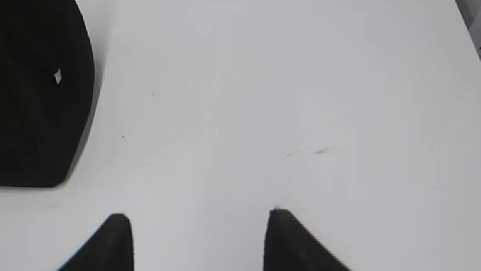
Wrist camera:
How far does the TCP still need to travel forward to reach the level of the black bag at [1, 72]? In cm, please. 19.7
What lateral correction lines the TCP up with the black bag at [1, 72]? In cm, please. 12.9 left
